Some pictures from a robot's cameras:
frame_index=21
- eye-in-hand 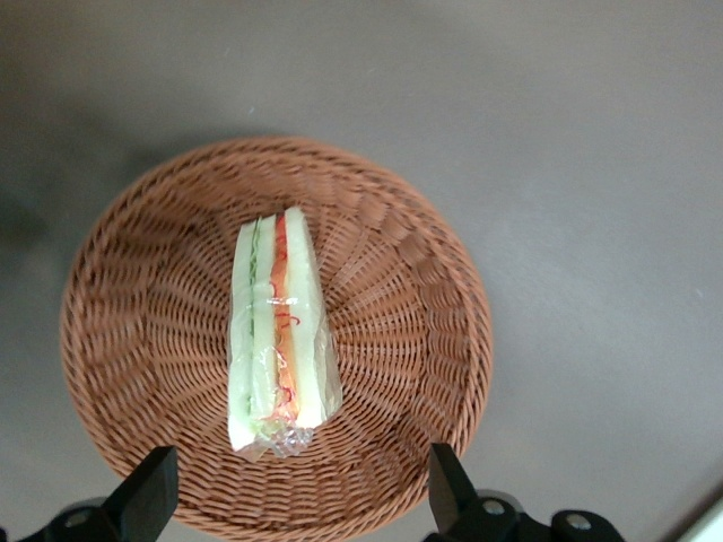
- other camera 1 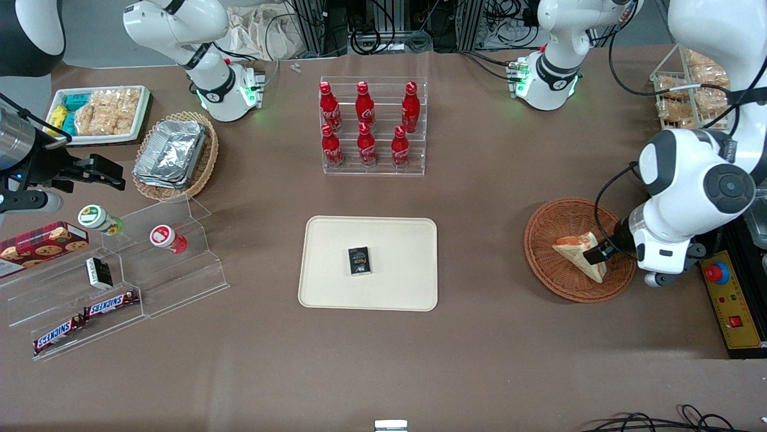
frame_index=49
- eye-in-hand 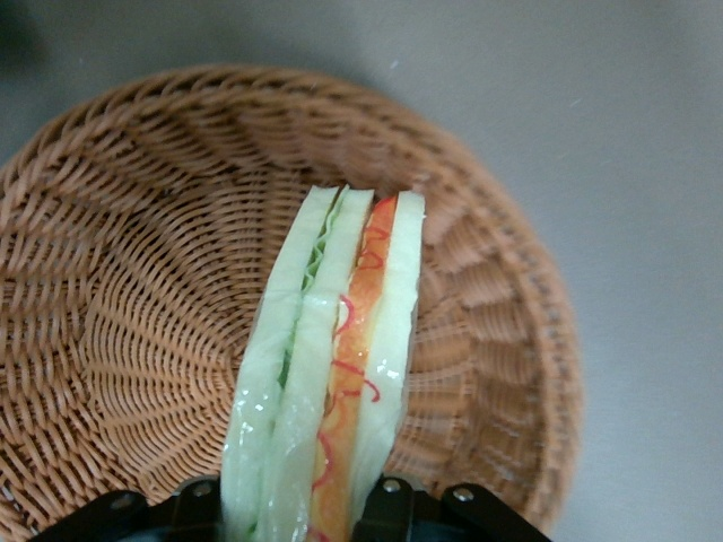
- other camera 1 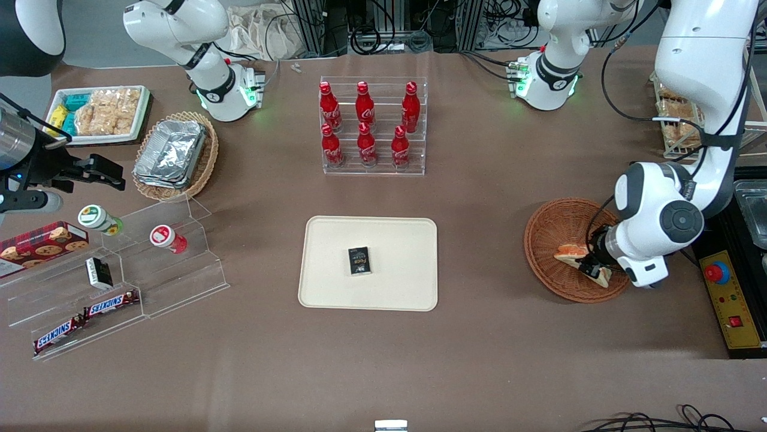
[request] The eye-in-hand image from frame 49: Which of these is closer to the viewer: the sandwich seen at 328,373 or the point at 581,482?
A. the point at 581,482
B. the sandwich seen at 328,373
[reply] B. the sandwich seen at 328,373
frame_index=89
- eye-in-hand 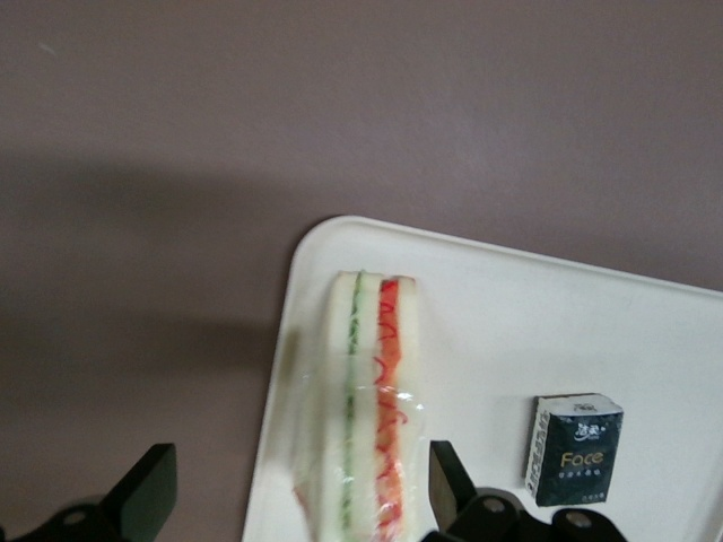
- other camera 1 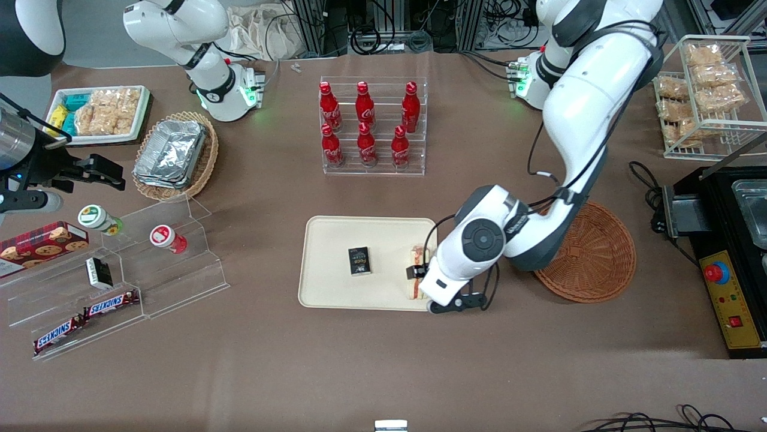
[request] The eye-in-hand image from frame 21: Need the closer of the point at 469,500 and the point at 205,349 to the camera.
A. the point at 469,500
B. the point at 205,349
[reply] A. the point at 469,500
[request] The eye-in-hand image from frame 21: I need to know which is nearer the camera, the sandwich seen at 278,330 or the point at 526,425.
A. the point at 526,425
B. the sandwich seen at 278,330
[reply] B. the sandwich seen at 278,330
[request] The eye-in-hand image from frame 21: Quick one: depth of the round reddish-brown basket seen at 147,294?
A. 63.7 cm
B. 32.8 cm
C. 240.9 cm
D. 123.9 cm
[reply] B. 32.8 cm
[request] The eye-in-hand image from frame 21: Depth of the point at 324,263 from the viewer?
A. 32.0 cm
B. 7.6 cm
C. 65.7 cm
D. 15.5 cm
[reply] A. 32.0 cm
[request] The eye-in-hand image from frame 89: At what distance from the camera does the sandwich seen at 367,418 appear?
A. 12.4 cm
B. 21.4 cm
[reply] B. 21.4 cm
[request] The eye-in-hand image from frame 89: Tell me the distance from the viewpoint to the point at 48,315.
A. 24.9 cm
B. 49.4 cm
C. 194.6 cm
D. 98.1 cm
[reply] A. 24.9 cm
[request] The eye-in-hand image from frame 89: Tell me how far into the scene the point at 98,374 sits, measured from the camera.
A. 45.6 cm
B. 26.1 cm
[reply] B. 26.1 cm
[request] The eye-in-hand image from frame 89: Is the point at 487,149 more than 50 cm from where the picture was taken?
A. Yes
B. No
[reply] B. No
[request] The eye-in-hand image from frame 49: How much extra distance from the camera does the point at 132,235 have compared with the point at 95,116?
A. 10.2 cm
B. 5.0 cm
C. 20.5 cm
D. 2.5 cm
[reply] B. 5.0 cm
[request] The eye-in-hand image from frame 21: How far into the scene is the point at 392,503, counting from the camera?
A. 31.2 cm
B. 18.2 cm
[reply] A. 31.2 cm
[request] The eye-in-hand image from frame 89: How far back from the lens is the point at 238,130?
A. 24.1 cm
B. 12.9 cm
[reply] A. 24.1 cm
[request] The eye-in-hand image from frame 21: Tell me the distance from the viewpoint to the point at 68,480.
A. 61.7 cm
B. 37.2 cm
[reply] B. 37.2 cm
